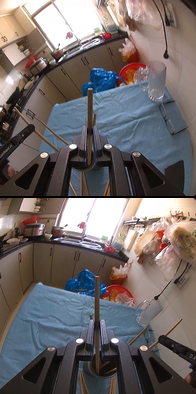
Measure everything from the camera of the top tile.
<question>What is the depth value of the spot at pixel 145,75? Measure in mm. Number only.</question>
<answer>334</answer>
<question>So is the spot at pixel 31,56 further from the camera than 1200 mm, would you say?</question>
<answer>yes</answer>
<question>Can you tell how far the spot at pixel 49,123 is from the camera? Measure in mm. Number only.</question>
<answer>503</answer>
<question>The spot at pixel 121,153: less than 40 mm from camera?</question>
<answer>no</answer>
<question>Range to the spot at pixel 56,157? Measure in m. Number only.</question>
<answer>0.062</answer>
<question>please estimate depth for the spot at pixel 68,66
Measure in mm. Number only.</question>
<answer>1316</answer>
